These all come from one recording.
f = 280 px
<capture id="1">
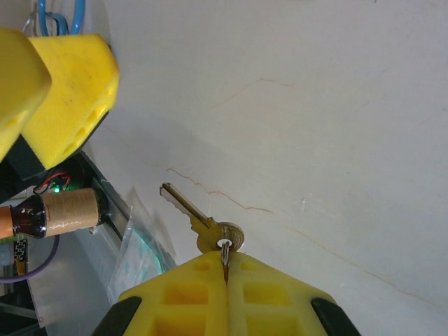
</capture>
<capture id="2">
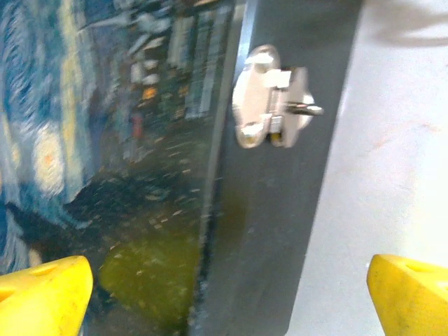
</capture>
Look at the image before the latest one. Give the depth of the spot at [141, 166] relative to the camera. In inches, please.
Along the camera's viewing axis, the spot at [141, 166] is 9.3 in out.
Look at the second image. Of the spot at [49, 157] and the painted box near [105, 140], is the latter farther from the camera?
no
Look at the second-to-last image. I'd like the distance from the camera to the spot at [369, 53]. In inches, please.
The distance from the camera to the spot at [369, 53] is 3.9 in.
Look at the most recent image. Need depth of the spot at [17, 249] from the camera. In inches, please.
The range from the camera to the spot at [17, 249] is 5.7 in.
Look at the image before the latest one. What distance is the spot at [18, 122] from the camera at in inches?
Measured from the camera, the spot at [18, 122] is 2.6 in away.
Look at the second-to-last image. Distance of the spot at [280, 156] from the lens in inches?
Along the camera's viewing axis, the spot at [280, 156] is 5.2 in out.
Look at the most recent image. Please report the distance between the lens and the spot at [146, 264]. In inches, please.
The spot at [146, 264] has a depth from the camera of 3.1 in.
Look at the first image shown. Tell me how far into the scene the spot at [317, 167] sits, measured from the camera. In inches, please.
The camera is separated from the spot at [317, 167] by 4.6 in.
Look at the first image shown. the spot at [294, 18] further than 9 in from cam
no
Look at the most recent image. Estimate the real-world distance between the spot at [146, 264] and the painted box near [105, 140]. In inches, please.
A string stretched from the spot at [146, 264] to the painted box near [105, 140] would measure 1.6 in.
